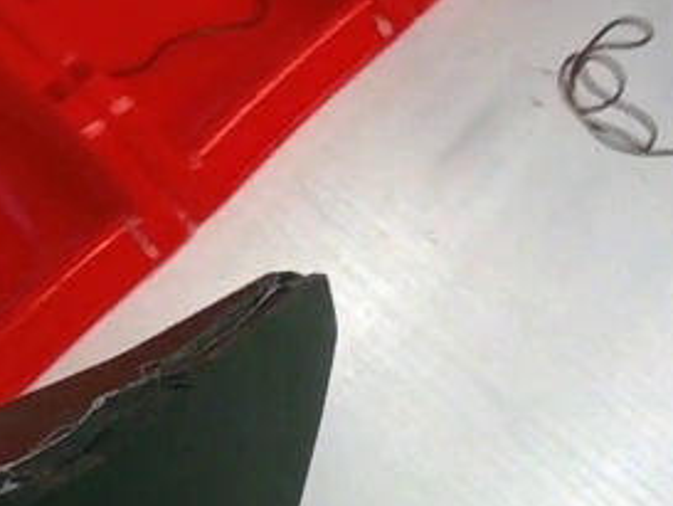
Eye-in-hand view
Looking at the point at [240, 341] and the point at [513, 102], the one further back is the point at [513, 102].
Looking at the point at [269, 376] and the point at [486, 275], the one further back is the point at [486, 275].
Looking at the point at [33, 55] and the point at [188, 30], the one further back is the point at [188, 30].
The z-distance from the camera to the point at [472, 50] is 47.1 cm.
